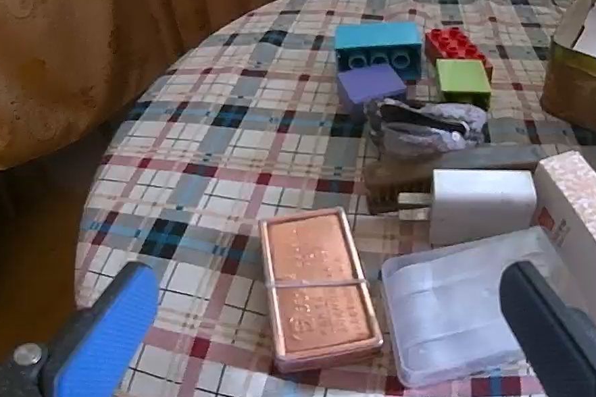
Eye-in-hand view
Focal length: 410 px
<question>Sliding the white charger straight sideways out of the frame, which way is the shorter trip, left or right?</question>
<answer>right</answer>
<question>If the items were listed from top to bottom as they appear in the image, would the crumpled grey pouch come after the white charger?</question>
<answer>no</answer>
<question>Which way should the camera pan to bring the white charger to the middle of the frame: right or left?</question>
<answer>right</answer>
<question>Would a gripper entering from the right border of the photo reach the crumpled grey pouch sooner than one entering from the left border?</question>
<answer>yes</answer>
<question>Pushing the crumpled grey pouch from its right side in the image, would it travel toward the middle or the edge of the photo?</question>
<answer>the middle</answer>
